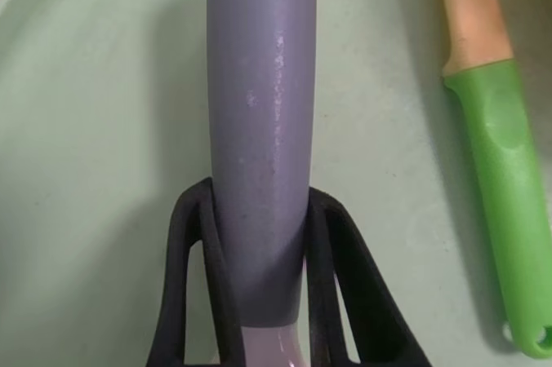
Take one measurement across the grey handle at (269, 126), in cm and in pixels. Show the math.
Physical span ≈ 2.7 cm
Edges: (210, 126), (311, 126)
Apparent span = 311 - 210 = 101 px
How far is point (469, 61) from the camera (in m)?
0.129
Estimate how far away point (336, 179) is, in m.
0.142
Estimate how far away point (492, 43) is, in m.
0.128
